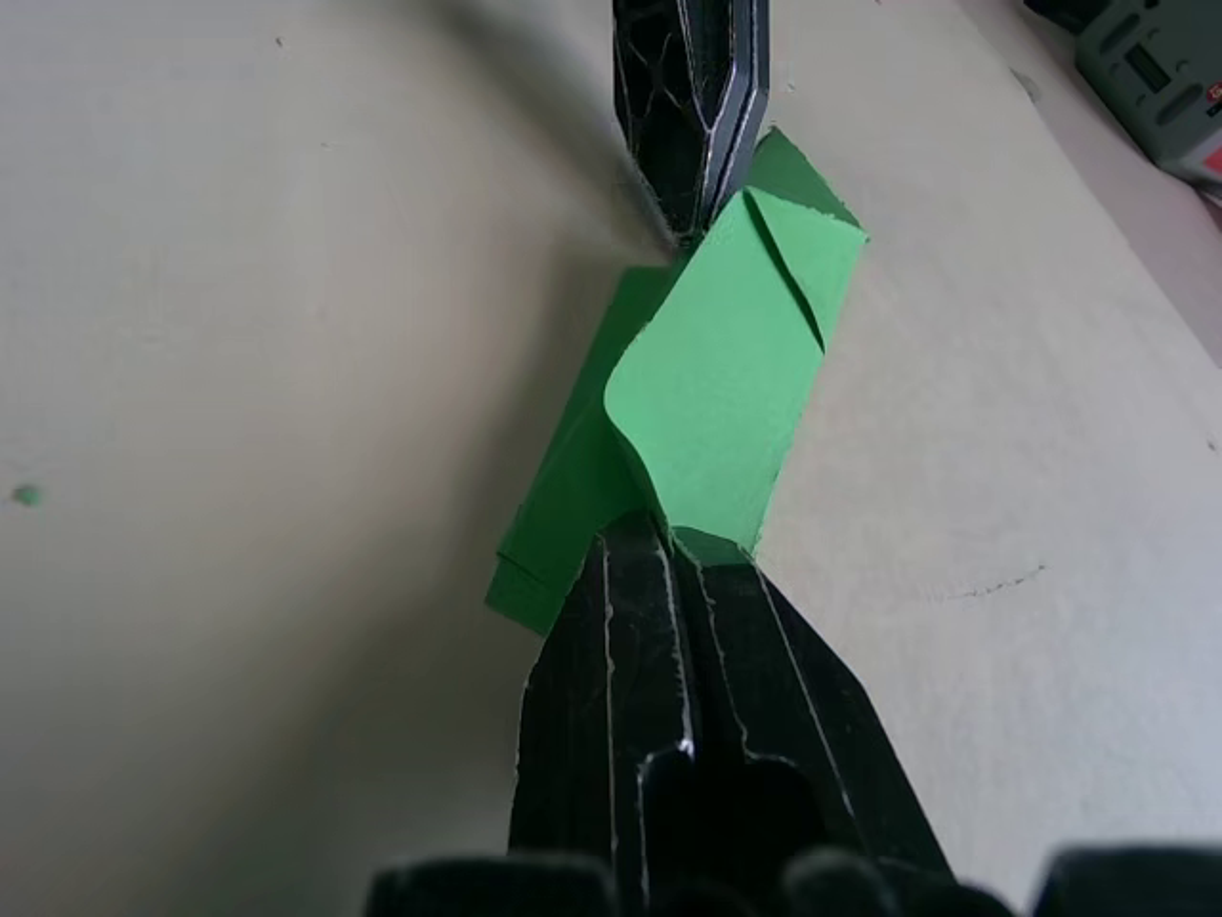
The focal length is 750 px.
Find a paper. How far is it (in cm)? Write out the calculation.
Pixel: (709, 381)
Edges: (592, 352), (790, 442)
Size in pixels = √((790 − 592)² + (442 − 352)²) = 217 px
Actual size ≈ 3.6 cm
Distance = focal length × actual size / size in pixels = 750 × 3.6 / 217 = 12.4 cm
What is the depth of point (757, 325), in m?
0.13
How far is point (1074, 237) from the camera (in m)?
0.24
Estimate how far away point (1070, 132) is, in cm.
30.1
